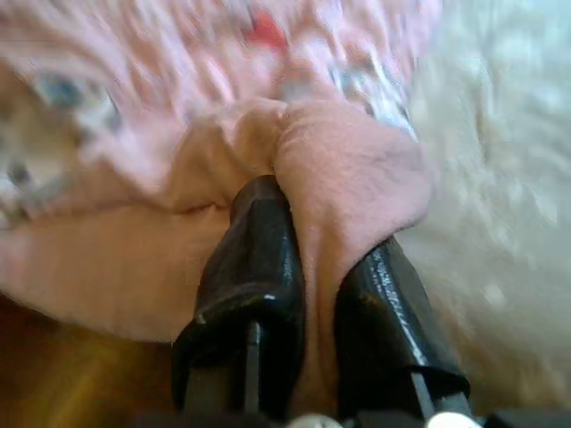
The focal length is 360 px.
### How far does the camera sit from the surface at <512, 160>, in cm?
Its depth is about 51.4cm.

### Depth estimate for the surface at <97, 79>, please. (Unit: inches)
Depth: 15.3in.

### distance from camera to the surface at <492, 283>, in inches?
16.3in or so.

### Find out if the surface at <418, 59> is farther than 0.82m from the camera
no

